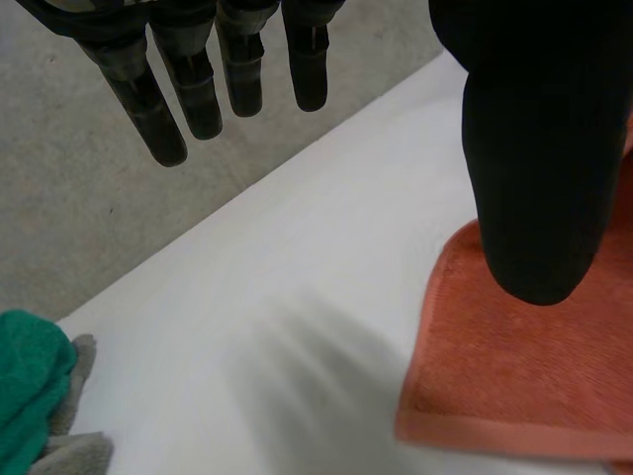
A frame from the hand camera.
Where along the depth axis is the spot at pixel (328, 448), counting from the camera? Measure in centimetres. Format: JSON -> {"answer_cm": 22.0}
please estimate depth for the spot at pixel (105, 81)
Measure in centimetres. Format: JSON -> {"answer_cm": 58.4}
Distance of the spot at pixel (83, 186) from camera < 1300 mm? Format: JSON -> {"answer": true}
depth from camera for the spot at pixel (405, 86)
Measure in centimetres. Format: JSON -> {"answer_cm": 79.3}
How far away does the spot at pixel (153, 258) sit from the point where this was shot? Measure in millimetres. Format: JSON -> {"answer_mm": 656}
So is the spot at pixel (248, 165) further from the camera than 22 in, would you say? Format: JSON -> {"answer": true}
